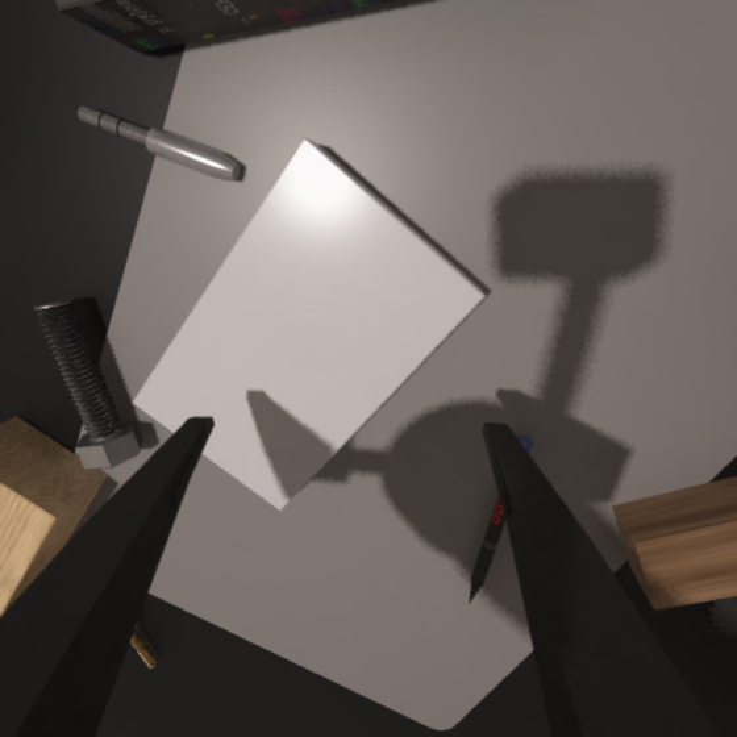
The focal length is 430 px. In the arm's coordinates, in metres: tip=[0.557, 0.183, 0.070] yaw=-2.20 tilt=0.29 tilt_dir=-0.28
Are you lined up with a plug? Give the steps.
Plug: at (165, 145)
Spot straight below the gripper: (358, 392)
Offset right in the picture ~ -0.078 m
Offset up in the picture ~ 0.093 m
Picture right, in the arm's axes = (cos(yaw), sin(yaw)) = (cos(-2.20), sin(-2.20)) = (-0.589, -0.808)
Picture up, in the arm's axes = (-sin(yaw), cos(yaw)) = (0.808, -0.589)
Move = offset right * picture right + offset up * picture up = -0.078 * (-0.589, -0.808) + 0.093 * (0.808, -0.589) = (0.121, 0.008) m
Target = tip + move = (0.557, 0.183) + (0.121, 0.008) = (0.678, 0.191) m
Length of the move = sqrt(0.121**2 + 0.008**2) = 0.121 m
Lined up (within 0.02 m)? 0.121 >= 0.02, so no
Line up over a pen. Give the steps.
Pen: at (491, 537)
Spot straight below the gripper: (358, 392)
Offset right in the picture ~ 0.065 m
Offset up in the picture ~ -0.079 m
Picture right, in the arm's axes = (cos(yaw), sin(yaw)) = (cos(-2.20), sin(-2.20)) = (-0.589, -0.808)
Picture up, in the arm's axes = (-sin(yaw), cos(yaw)) = (0.808, -0.589)
Move = offset right * picture right + offset up * picture up = 0.065 * (-0.589, -0.808) + (-0.079) * (0.808, -0.589) = (-0.102, -0.006) m
Target = tip + move = (0.557, 0.183) + (-0.102, -0.006) = (0.455, 0.177) m
Length of the move = sqrt((-0.102)**2 + (-0.006)**2) = 0.102 m
Lined up to begin with (within 0.02 m)? 0.102 >= 0.02, so no
